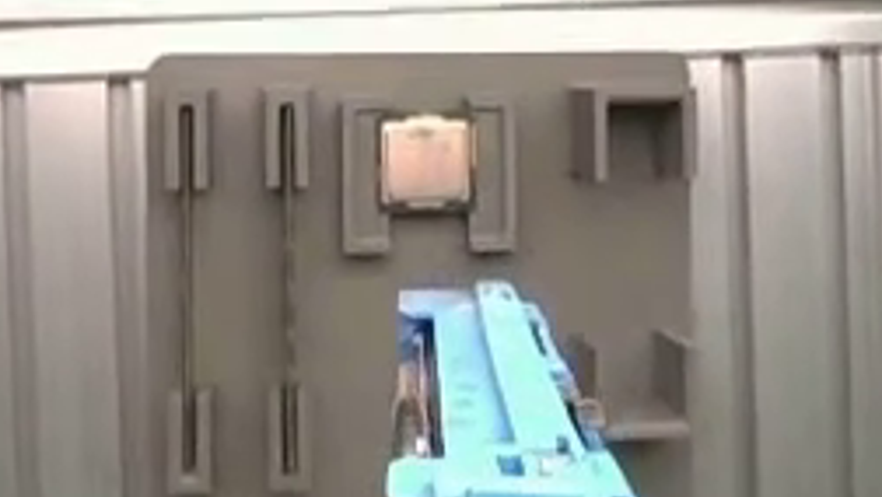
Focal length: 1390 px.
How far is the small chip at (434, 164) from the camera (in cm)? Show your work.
Physical span ≈ 3.5 cm
Endpoints: (379, 164), (474, 164)
Apparent span = 474 - 379 = 95 px
Depth = focal length · physical span / apparent span = 1390 · 3.5 / 95 = 51.2 cm
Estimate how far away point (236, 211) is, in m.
0.521
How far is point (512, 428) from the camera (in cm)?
14.8
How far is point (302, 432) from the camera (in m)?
0.512
